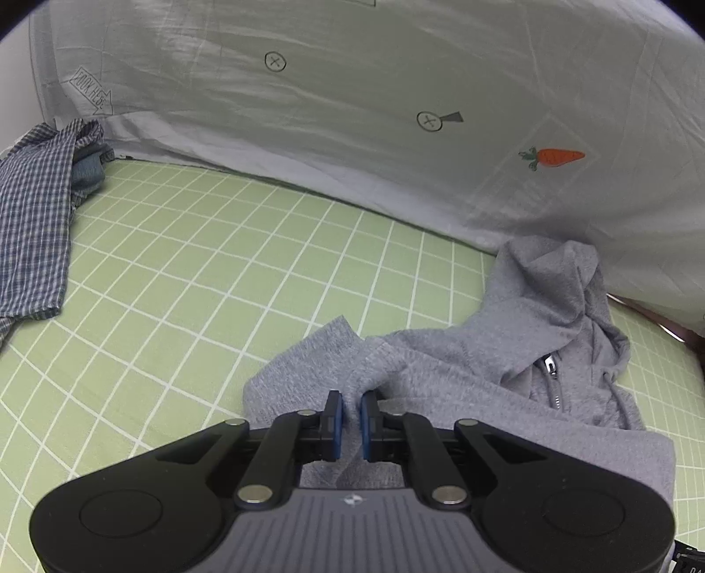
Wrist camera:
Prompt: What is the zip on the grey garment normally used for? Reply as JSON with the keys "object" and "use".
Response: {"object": "zip", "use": "opening and closing the garment"}

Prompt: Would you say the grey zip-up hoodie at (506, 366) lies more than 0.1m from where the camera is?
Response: yes

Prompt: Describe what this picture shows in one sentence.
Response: A black two-fingered gripper is over a crumpled grey garment with a zip on a green gridded surface, with a checked cloth at the left and a pale sheet with small printed pictures behind.

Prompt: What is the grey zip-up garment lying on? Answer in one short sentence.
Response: It is lying on a green surface with a grid of white lines.

